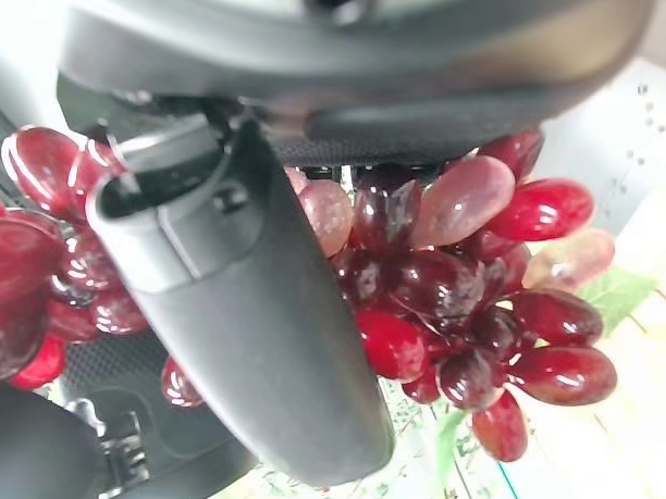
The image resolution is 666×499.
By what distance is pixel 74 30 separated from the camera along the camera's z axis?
0.132ft

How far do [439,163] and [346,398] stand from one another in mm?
66

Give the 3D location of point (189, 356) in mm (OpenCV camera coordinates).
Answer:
(-27, 20, 60)

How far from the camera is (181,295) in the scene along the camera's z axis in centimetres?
5.4

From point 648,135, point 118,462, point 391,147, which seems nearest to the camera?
point 391,147

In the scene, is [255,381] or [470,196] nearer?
[255,381]

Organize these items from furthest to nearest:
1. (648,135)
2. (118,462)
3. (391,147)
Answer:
1. (648,135)
2. (118,462)
3. (391,147)

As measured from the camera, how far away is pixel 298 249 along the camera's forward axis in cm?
6.2

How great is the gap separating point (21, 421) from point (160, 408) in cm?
6.0

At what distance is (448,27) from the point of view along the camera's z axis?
4.0cm

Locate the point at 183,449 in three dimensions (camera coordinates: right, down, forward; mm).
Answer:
(-69, 92, 145)

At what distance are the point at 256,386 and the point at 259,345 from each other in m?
0.010

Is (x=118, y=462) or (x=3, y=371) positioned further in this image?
(x=118, y=462)

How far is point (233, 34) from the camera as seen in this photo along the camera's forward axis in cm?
4.0

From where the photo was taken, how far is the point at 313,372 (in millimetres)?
67

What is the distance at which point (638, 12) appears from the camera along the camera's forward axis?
1.83 inches

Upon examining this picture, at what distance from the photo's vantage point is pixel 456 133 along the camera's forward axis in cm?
6.2

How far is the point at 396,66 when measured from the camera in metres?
0.044

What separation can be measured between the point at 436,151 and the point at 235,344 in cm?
6.2

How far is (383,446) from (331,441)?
2.1 cm

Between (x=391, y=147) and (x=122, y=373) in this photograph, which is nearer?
(x=391, y=147)

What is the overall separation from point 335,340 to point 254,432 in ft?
0.087

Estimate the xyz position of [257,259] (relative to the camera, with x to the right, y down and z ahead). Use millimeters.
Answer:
(-13, 2, 56)
